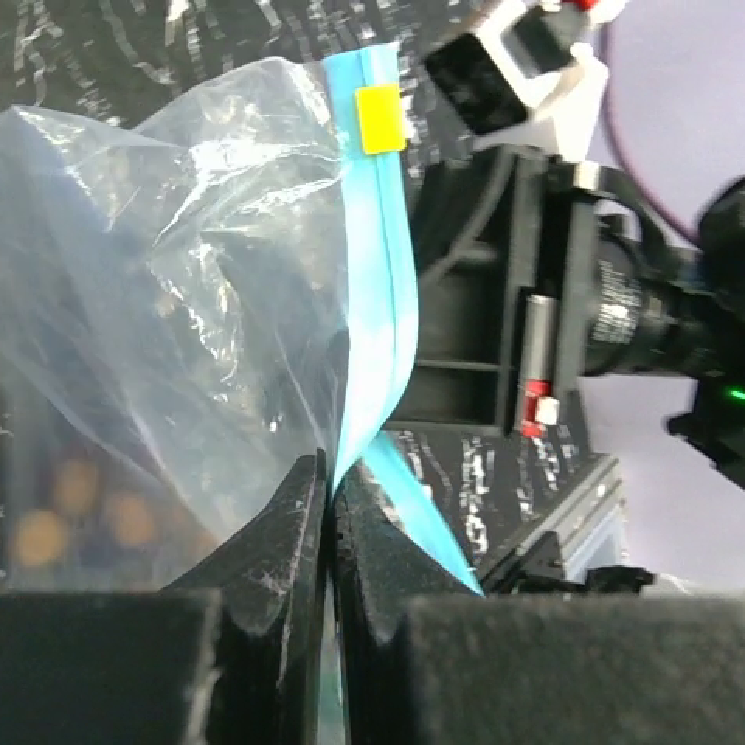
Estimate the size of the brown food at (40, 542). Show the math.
True size ≈ 2.7 cm
Edge pixels: (40, 511), (40, 565)
Size in pixels = 565 - 511 = 54 px
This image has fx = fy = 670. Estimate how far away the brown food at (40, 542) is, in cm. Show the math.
Distance = focal length × true size / size in pixels = 670 × 2.7 / 54 = 33.5 cm
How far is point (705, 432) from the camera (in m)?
0.286
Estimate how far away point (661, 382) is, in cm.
76.8
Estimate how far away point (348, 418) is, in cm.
12.9
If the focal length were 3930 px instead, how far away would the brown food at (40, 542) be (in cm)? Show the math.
Distance = focal length × true size / size in pixels = 3930 × 2.7 / 54 = 196.5 cm
